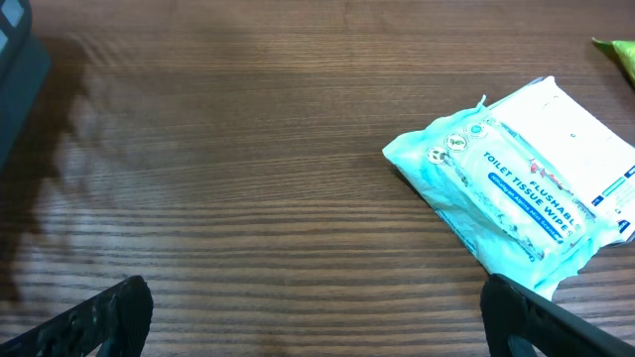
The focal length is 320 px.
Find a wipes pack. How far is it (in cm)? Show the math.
Pixel: (483, 165)
Opposite edges: (470, 109), (596, 250)
Apparent size = sqrt((596 - 470)^2 + (250 - 109)^2) = 189 px
Actual size ≈ 10.9 cm
Distance from the camera = focal length * actual size / apparent size = 320 * 10.9 / 189 = 18.5 cm
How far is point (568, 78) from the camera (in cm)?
29.2
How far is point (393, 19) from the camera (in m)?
0.319
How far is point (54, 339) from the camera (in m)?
0.062
